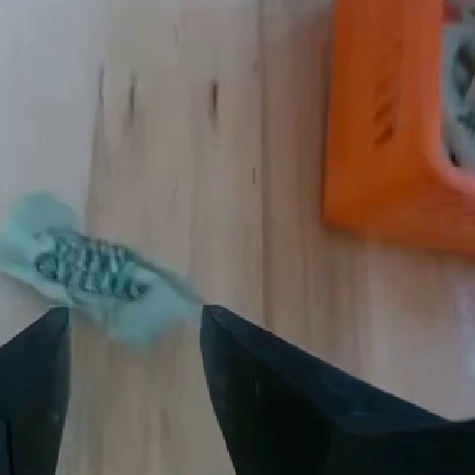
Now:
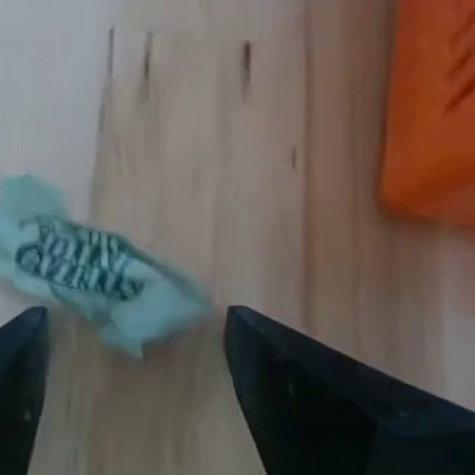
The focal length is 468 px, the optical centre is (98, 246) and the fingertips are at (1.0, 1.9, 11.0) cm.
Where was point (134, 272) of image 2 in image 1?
[140, 277]
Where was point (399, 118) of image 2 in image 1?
[337, 147]
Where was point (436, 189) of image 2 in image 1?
[366, 204]
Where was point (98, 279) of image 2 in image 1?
[109, 283]
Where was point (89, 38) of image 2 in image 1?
[83, 74]
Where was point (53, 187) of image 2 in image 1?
[65, 205]
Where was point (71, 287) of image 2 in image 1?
[85, 290]
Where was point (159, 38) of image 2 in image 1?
[141, 74]
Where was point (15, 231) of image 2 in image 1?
[32, 242]
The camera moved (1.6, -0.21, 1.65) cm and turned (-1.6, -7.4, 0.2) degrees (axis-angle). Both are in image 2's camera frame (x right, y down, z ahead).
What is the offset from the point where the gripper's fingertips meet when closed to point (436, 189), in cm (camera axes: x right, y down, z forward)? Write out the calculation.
Same point in image 1: (366, 204)
Lens distortion: small
With the camera's turn undone = (366, 204) rotated by (1.6, 7.4, -0.2) degrees = (454, 185)
Disparity in x = 454 − 436 = 18 px
Pixels from centre = 454 − 98 = 356 px
Depth = (focal length × move right − pixels from centre × move ahead) / disparity = (468 × 1.6 − 356 × 1.65) / 18 = (748.8 − 587.4) / 18 = 161.4 / 18 = 9.0 cm
Right of the camera = (x − centre x) × depth / focal length = (436 − 98) × 9.0 / 468 = 6.5 cm
Down from the camera = (y − centre y) × depth / focal length = (189 − 246) × 9.0 / 468 = -1.1 cm
From the fingertips = (right, down, depth) − fingertips = (6.5, -1.1, 9.0) − (1.0, 1.9, 11.0) = (5.5, -3.0, -2.0) cm
Between the fingers? no
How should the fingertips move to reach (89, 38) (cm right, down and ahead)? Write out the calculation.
Same point in image 1: (83, 74)
Lens distortion: small
With the camera's turn undone = (83, 74) rotated by (1.6, 7.4, -0.2) degrees = (143, 58)
Disparity in x = 143 − 89 = 54 px
Pixels from centre = 143 − 98 = 45 px
Depth = (focal length × move right − pixels from centre × move ahead) / disparity = (468 × 1.6 − 45 × 1.65) / 54 = (748.8 − 74.25) / 54 = 674.55 / 54 = 12.5 cm
Right of the camera = (x − centre x) × depth / focal length = (89 − 98) × 12.5 / 468 = -0.2 cm
Down from the camera = (y − centre y) × depth / focal length = (38 − 246) × 12.5 / 468 = -5.6 cm
From the fingertips = (right, down, depth) − fingertips = (-0.2, -5.6, 12.5) − (1.0, 1.9, 11.0) = (-1.2, -7.5, 1.5) cm
Between the fingers? no
